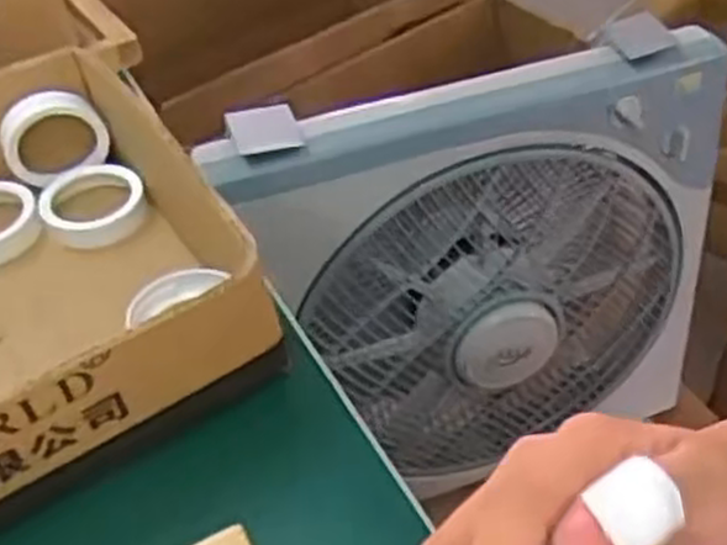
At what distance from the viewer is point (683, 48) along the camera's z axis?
2.097 feet

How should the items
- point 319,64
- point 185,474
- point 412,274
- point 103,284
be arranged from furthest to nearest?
point 319,64 → point 412,274 → point 103,284 → point 185,474

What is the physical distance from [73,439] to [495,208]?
352 mm

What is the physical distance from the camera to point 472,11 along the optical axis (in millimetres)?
1220

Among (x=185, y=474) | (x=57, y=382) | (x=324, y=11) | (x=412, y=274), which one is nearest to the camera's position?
(x=57, y=382)

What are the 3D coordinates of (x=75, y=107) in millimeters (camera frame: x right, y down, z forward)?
(-153, -89, 542)

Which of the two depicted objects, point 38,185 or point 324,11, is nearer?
point 38,185

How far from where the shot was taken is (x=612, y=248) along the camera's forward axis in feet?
2.382

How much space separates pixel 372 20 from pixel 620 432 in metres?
0.964

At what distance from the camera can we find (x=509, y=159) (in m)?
0.640

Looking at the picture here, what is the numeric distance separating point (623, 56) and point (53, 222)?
380mm

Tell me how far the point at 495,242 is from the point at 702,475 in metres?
0.428

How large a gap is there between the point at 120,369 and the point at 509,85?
0.344m

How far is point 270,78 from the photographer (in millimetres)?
1130

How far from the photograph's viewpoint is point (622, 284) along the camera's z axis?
74.8cm

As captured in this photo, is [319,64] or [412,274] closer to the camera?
[412,274]

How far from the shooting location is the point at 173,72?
65.35 inches

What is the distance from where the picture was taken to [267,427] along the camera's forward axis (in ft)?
1.509

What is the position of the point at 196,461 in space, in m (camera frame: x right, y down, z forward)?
(-0.075, 0.086, 0.452)

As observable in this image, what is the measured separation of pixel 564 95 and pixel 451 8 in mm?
626

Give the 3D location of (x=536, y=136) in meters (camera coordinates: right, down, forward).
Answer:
(0.115, -0.091, 0.634)

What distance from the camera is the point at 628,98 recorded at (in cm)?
64.0

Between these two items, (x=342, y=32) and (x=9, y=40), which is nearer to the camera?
(x=9, y=40)
